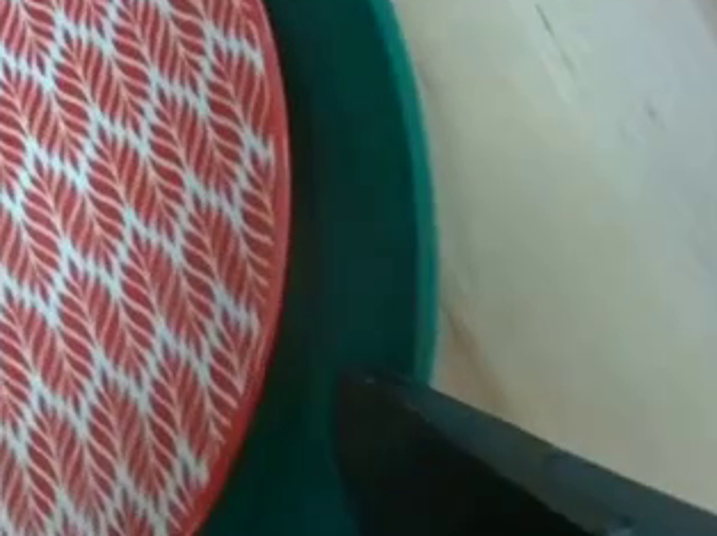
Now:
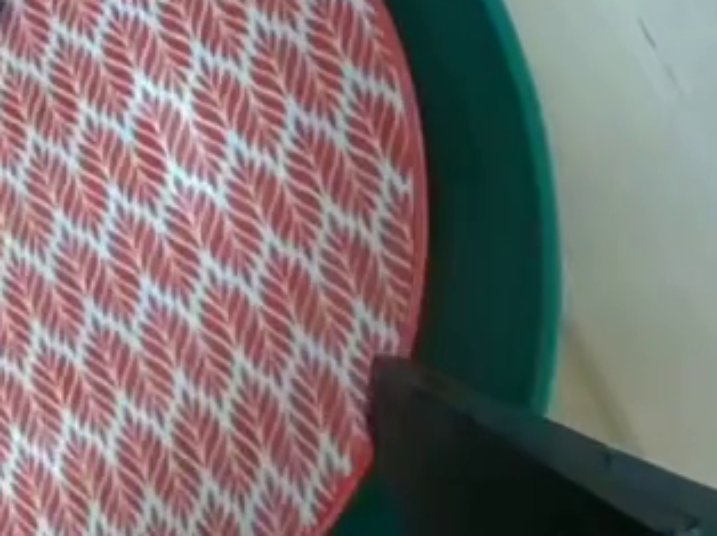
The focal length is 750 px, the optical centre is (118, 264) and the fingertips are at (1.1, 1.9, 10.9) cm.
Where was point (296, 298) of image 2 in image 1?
[157, 286]
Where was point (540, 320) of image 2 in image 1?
[415, 297]
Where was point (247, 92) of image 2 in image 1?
[110, 63]
